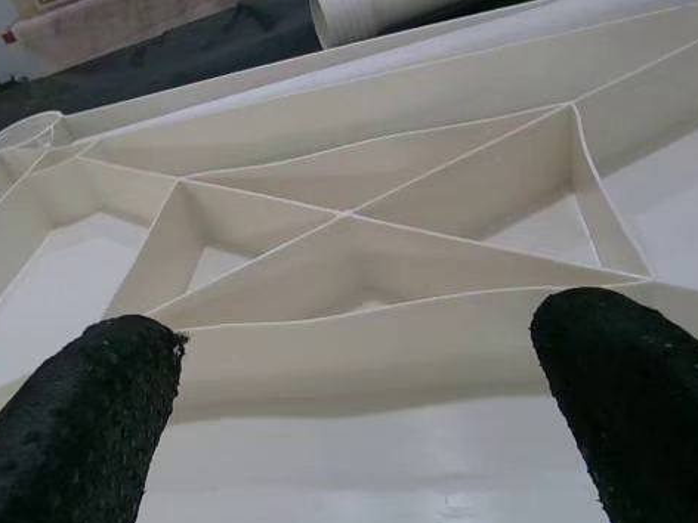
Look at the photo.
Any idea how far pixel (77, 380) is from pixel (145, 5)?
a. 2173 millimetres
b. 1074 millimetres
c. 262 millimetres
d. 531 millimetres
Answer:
b.
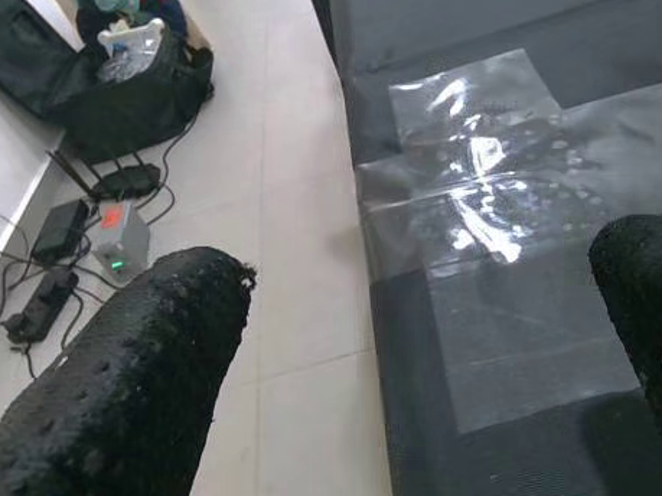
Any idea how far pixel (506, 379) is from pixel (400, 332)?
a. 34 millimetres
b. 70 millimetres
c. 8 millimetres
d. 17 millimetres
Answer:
a.
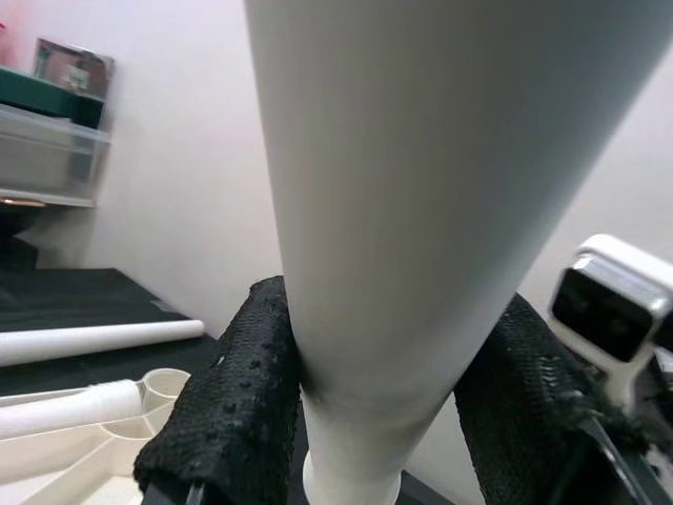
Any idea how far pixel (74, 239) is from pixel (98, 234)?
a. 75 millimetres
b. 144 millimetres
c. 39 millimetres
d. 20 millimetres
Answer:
a.
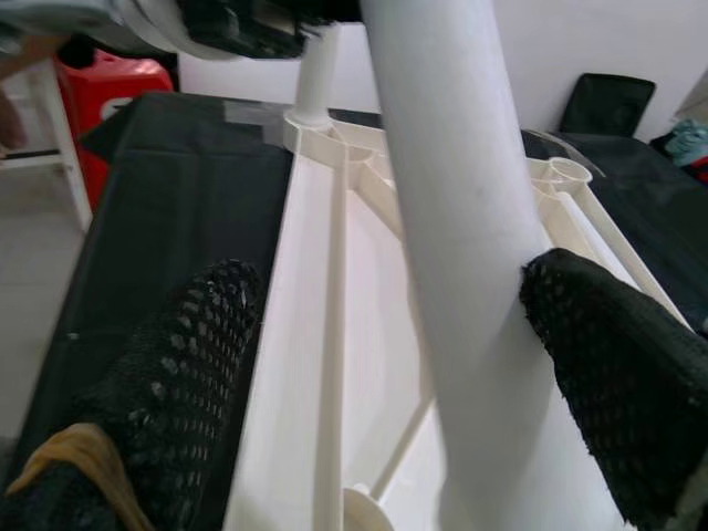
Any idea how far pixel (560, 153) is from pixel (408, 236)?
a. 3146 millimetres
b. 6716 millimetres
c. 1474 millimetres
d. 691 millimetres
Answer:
d.
